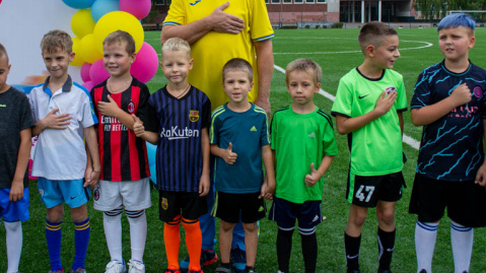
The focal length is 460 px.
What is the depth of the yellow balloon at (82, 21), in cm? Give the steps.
Edges: (81, 9), (81, 37)
True size ≈ 30.5 cm
Size in pixels = 37 − 9 = 28 px
Distance = focal length × true size ÷ size in pixels = 460 × 30.5 ÷ 28 = 501.1 cm
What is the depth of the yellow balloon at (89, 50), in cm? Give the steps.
Edges: (90, 33), (90, 63)
True size ≈ 30.6 cm
Size in pixels = 63 − 33 = 30 px
Distance = focal length × true size ÷ size in pixels = 460 × 30.6 ÷ 30 = 469.2 cm
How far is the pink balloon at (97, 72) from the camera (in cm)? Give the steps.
Edges: (93, 62), (101, 82)
True size ≈ 20.6 cm
Size in pixels = √((101 − 93)² + (82 − 62)²) = 22 px
Distance = focal length × true size ÷ size in pixels = 460 × 20.6 ÷ 22 = 430.7 cm
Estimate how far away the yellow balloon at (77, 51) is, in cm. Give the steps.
Edges: (79, 38), (77, 66)
True size ≈ 30.2 cm
Size in pixels = √((79 − 77)² + (66 − 38)²) = 28 px
Distance = focal length × true size ÷ size in pixels = 460 × 30.2 ÷ 28 = 496.1 cm
